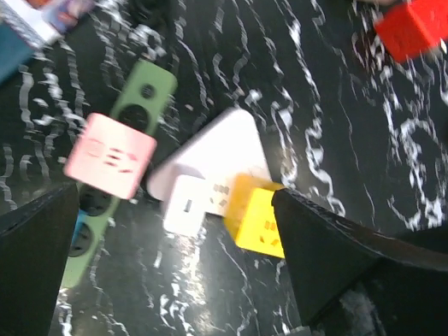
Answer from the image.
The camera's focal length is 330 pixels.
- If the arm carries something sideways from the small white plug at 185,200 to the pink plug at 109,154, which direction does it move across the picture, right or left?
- Left
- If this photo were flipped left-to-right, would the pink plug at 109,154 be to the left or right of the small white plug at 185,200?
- Right
